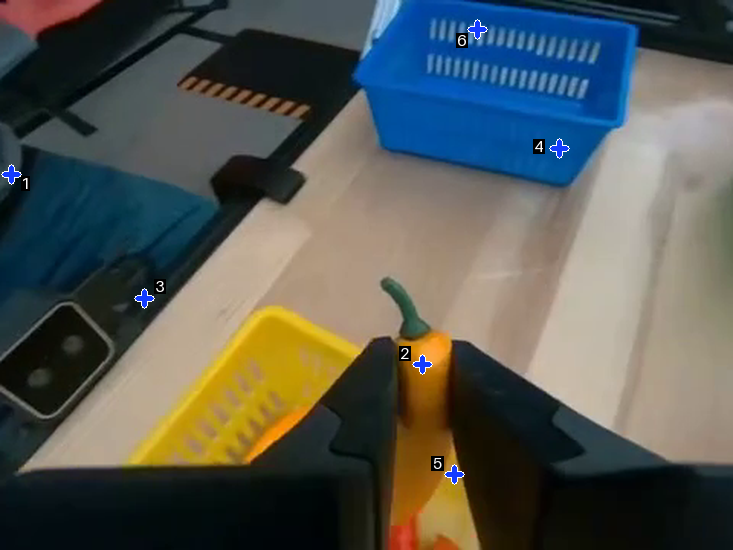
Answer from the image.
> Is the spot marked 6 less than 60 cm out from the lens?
Yes.
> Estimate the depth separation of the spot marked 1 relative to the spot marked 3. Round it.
The depth gap between the spot marked 3 and the farther spot marked 1 is 31 cm.
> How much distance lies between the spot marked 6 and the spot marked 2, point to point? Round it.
The segment joining the spot marked 6 and the spot marked 2 has a length of 33 cm.
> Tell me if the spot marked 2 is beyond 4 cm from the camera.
Yes.
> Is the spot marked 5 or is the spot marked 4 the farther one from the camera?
Comparing the spot marked 5 with the spot marked 4, the object at greater depth is the spot marked 4.
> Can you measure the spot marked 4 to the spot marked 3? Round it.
The 3D distance between the spot marked 4 and the spot marked 3 comes to 25 cm.
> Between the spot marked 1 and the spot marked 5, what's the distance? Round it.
Measured in 3D, the distance from the spot marked 1 to the spot marked 5 is 62 cm.
